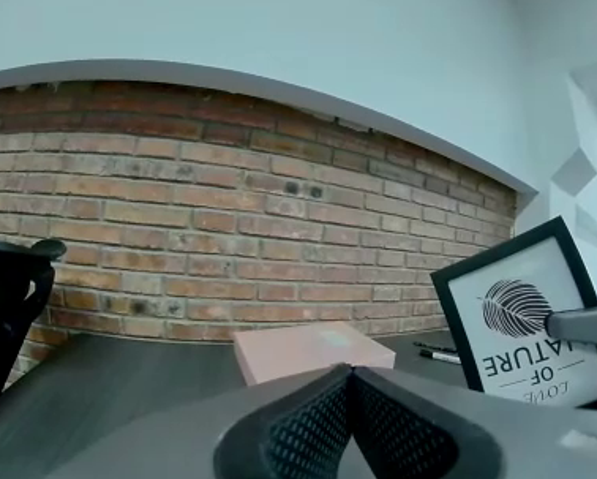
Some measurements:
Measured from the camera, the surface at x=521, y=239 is 17.0 cm away.
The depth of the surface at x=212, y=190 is 61.5 cm.
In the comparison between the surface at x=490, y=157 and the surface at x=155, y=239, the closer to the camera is the surface at x=155, y=239.
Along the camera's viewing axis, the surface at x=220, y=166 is 61.9 cm out.
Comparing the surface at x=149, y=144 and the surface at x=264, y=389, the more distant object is the surface at x=149, y=144.
